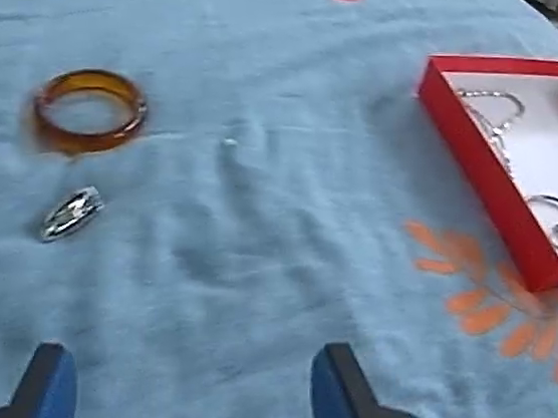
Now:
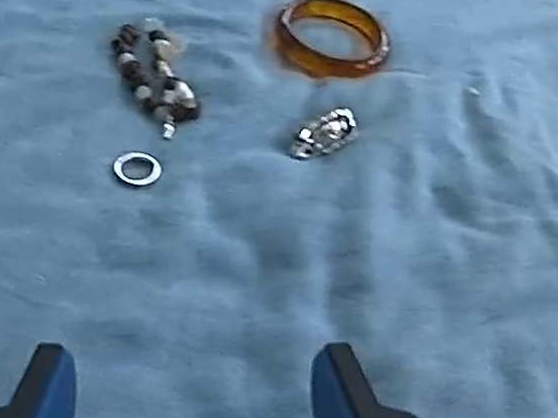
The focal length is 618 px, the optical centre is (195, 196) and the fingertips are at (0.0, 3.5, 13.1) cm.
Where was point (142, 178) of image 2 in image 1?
out of view
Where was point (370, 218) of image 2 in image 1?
[105, 293]
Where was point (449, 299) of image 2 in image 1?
[184, 362]
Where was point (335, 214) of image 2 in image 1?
[72, 293]
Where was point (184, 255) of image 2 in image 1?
out of view
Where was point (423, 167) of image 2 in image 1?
[164, 234]
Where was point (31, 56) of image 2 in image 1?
out of view
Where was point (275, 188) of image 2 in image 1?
[18, 277]
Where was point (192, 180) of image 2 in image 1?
out of view
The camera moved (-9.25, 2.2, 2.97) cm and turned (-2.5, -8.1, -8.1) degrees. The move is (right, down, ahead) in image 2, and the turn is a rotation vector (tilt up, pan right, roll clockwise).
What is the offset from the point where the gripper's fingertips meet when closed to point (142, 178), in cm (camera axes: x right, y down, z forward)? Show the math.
In image 1: out of view, so can't triangulate
Depth by eye ≈ 30.1 cm
Right of the camera = (x - centre x) * depth / focal length = (142 - 195) * 30.1 / 618 = -2.6 cm
Down from the camera = (y - centre y) * depth / focal length = (178 - 196) * 30.1 / 618 = -0.9 cm
From the fingertips = (right, down, depth) - fingertips = (-2.6, -0.9, 30.1) - (0.0, 3.5, 13.1) = (-2.6, -4.4, 17.0) cm
Would closing now pinch that exact spot? no
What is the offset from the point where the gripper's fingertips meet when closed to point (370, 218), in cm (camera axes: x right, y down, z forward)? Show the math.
In image 1: (105, 293)
Lens distortion: small
Without the rotation = (105, 293) rotated by (2.5, 8.1, 8.1) degrees = (182, 257)
Disparity in x = 182 - 370 = -188 px
Pixels from centre = 182 - 195 = -13 px
Depth = (focal length * move right - pixels from centre * move ahead) / disparity = (618 * (-9.25) - (-13) * 2.97) / (-188) = (-5716.5 - (-38.61)) / (-188) = -5677.89 / (-188) = 30.2 cm
Right of the camera ≈ 8.8 cm
Down from the camera ≈ 1.1 cm
From the fingertips = (right, down, depth) - fingertips = (8.8, 1.1, 30.2) - (0.0, 3.5, 13.1) = (8.8, -2.4, 17.1) cm
Would closing now pinch that exact spot? no
